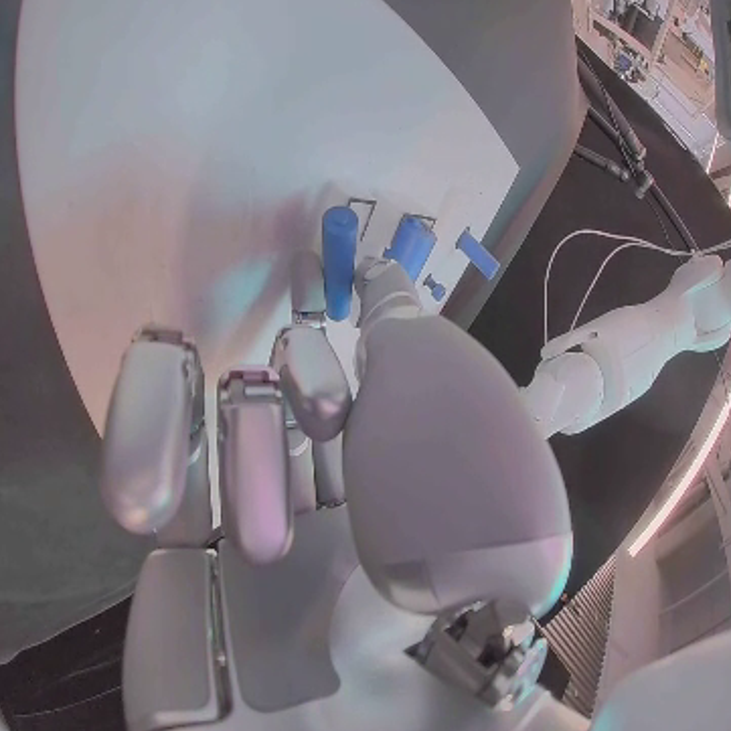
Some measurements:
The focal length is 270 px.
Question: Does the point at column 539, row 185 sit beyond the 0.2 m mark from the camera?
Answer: yes

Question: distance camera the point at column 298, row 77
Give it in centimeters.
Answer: around 7 cm

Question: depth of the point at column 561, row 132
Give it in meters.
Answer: around 0.32 m

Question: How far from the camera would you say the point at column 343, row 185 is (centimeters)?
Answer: around 11 cm

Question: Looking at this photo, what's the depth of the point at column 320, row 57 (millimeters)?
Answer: around 69 mm

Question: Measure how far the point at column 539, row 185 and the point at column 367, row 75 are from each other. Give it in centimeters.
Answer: around 47 cm

